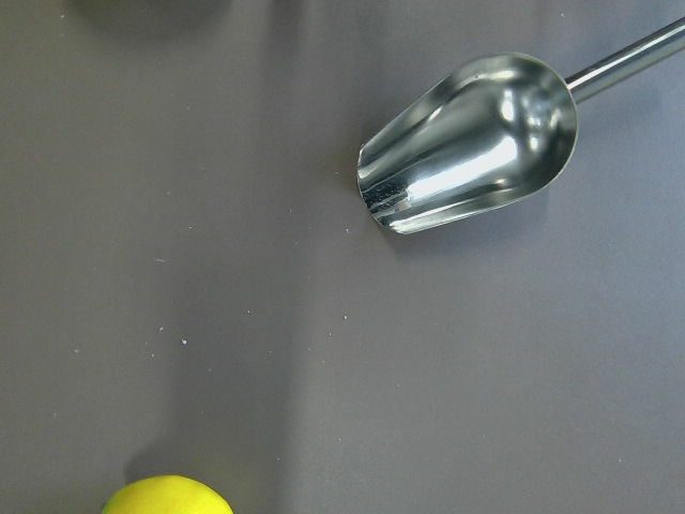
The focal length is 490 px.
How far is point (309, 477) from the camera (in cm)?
35.4
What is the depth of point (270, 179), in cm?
36.4
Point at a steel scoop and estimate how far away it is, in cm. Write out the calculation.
Position in the image: (490, 134)
Edges: (506, 54), (546, 185)
Size in the image = √((546 - 506)² + (185 - 54)²) = 137 px
Physical size ≈ 9.1 cm
Depth = focal length · physical size / size in the image = 490 · 9.1 / 137 = 32.5 cm
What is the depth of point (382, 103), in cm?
36.5
